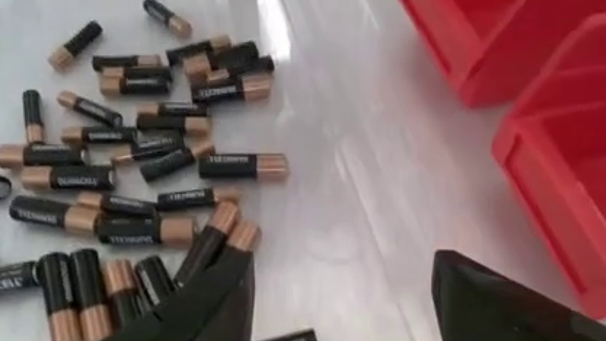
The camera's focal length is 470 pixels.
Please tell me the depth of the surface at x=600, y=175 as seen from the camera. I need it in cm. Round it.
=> Roughly 26 cm
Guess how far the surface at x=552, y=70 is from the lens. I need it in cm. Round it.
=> Roughly 20 cm
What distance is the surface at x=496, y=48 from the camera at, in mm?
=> Roughly 237 mm
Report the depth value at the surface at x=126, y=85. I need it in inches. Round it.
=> Roughly 12 in
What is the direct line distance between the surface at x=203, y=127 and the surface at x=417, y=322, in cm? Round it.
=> Roughly 16 cm
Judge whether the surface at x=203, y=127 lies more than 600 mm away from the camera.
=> No
